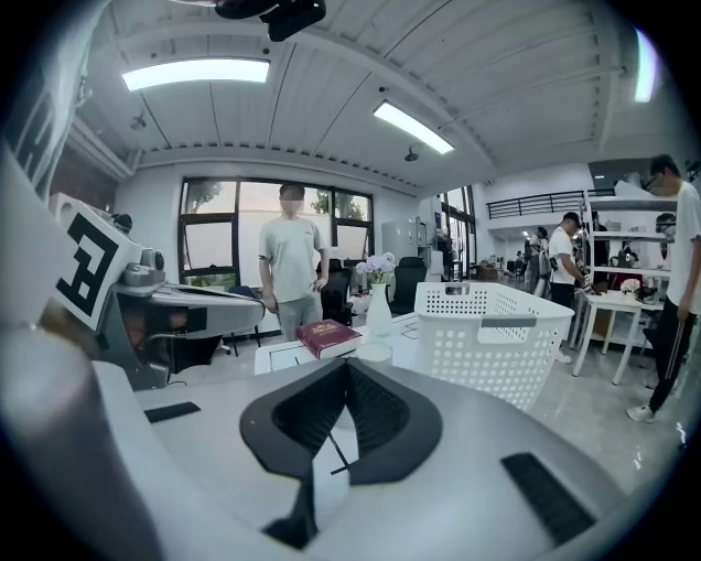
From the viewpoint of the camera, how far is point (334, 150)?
2248 millimetres

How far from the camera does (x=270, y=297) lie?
123.1 centimetres

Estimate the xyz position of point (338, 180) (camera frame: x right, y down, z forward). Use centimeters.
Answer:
(-21.8, -188.2, 283.4)

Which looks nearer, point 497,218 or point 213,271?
point 213,271

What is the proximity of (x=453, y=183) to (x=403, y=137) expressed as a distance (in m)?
1.686

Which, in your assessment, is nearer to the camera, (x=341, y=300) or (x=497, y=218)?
(x=341, y=300)

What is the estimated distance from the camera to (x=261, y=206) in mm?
2449

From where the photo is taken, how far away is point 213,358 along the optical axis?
1.595 meters

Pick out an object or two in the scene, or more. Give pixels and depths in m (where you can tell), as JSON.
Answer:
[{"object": "cup", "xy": [375, 354], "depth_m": 0.337}, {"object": "basket", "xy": [497, 335]}]

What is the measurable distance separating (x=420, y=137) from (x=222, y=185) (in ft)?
9.639

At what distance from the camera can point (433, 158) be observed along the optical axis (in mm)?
2350

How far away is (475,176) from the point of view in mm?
2430

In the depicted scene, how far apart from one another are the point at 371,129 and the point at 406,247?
6.667ft

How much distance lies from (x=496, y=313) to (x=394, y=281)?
2628mm

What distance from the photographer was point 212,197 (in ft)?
6.657

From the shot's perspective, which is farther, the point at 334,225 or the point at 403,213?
the point at 403,213

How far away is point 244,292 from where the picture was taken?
2100 mm

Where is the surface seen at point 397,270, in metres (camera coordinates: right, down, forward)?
(0.754, -0.159, 2.620)
